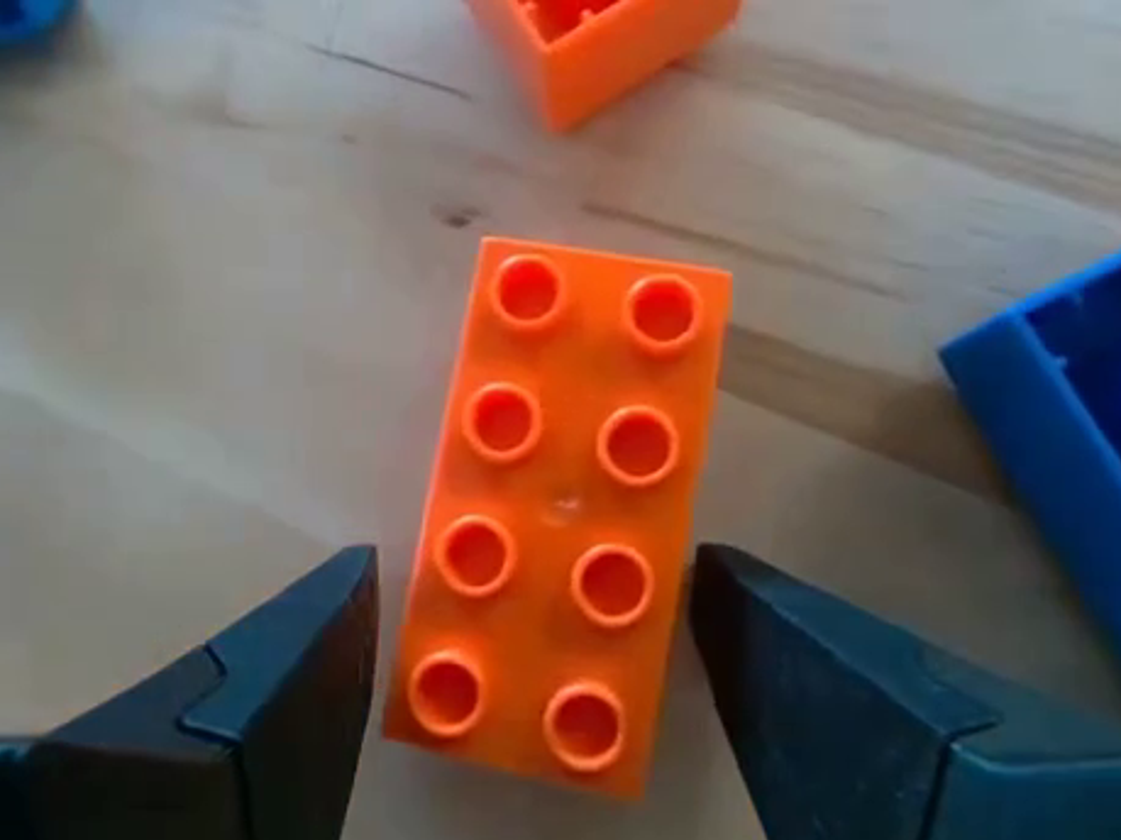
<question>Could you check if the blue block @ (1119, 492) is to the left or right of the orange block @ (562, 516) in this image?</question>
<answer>right</answer>
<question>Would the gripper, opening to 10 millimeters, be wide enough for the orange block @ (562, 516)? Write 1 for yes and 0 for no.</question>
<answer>0</answer>
